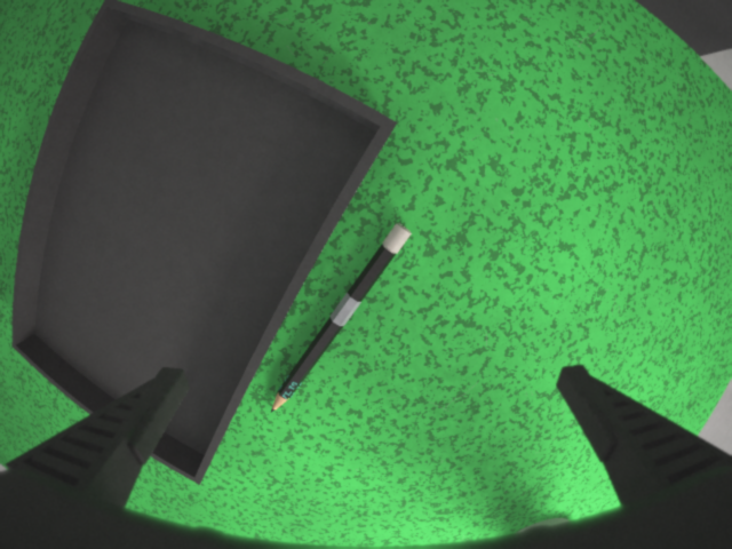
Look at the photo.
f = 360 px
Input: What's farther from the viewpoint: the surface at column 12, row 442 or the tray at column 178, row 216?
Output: surface at column 12, row 442
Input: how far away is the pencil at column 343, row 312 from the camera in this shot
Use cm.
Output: 20.0
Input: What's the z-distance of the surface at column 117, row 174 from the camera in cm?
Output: 18.4
